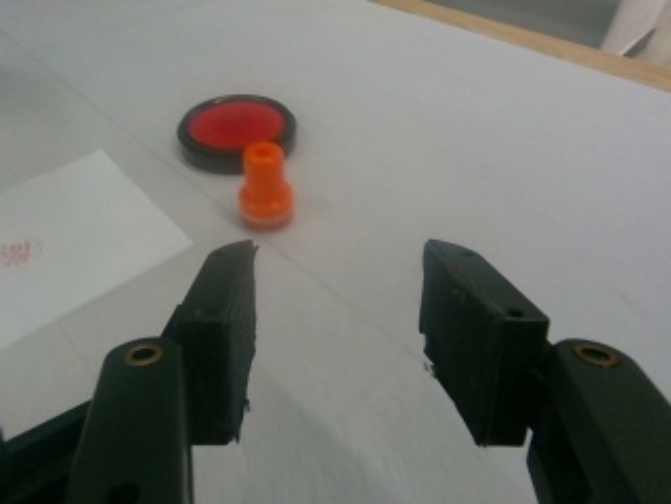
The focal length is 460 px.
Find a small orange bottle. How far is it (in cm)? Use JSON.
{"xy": [267, 194], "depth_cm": 21.0}
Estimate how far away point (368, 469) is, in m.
0.14
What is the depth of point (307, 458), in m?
0.14
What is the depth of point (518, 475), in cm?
14.1
